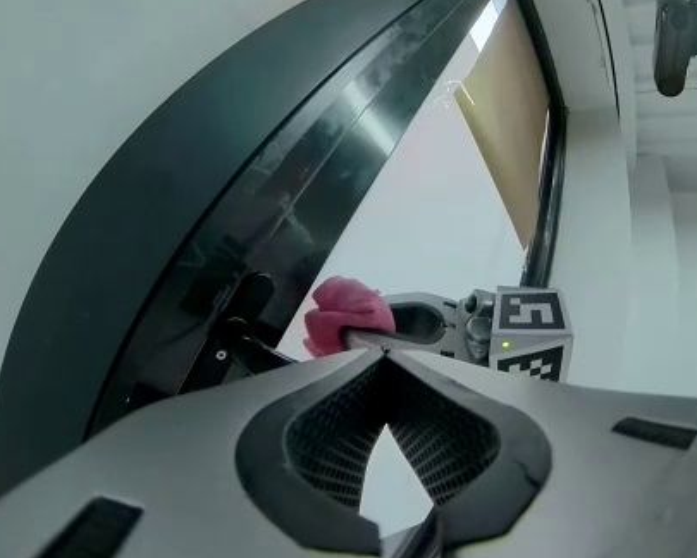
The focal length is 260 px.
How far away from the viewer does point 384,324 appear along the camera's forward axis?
245 mm

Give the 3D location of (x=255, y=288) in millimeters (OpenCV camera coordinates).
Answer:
(-78, 10, 224)

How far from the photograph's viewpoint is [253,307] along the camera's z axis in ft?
0.735

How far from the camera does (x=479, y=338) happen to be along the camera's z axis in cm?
20.6

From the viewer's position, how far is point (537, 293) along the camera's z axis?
0.201 metres

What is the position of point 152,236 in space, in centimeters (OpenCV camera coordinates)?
(-15.8, -2.5, 18.9)

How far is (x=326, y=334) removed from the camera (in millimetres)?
259

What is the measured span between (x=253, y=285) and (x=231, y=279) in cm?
1.9

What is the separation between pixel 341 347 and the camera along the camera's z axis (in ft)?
0.838

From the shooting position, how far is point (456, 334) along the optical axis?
22.8 cm

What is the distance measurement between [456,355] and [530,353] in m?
0.061

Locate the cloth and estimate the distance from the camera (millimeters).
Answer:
(346, 312), 249 millimeters

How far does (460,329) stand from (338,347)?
0.115m

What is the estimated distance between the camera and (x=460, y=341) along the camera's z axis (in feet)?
0.727
